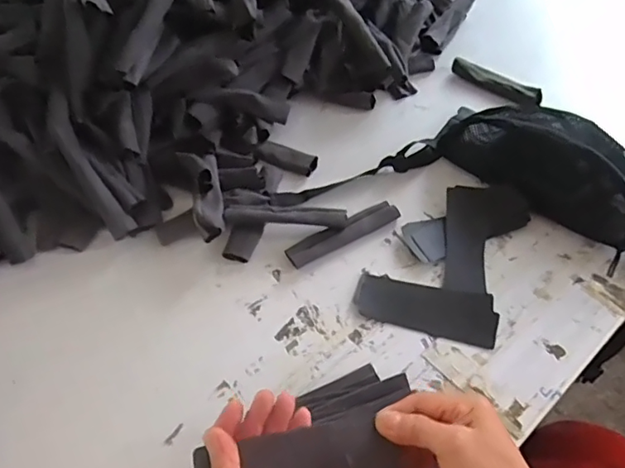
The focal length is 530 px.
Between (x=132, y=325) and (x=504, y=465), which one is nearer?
(x=504, y=465)

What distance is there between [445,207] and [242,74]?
35.2 centimetres

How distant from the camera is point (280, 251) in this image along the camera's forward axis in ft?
2.203

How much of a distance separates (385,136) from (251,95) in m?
0.205

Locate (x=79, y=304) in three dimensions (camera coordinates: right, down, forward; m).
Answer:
(-0.287, 0.087, 0.672)

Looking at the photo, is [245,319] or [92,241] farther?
[92,241]

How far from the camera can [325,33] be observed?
0.799 m

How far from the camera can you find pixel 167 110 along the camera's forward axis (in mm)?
740

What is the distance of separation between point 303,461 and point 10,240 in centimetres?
50.4

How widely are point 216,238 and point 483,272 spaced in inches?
13.03

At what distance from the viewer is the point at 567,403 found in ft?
4.119

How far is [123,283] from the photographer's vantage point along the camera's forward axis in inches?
26.70

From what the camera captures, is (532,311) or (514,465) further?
(532,311)

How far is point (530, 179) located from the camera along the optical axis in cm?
64.7

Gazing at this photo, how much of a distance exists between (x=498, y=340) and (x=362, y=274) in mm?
172

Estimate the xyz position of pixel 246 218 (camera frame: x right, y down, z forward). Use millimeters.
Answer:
(-83, -19, 677)

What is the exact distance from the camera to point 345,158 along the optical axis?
0.754m

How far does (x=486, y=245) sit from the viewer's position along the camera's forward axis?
2.115 feet

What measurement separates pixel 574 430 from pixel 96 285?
0.888m

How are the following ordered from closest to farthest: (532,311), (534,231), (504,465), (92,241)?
(504,465), (532,311), (534,231), (92,241)

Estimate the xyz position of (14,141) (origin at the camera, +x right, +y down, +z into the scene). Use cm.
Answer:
(-36.9, -11.5, 68.2)

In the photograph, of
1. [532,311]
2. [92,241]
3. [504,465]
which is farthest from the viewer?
[92,241]

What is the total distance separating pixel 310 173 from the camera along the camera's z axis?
2.436 ft
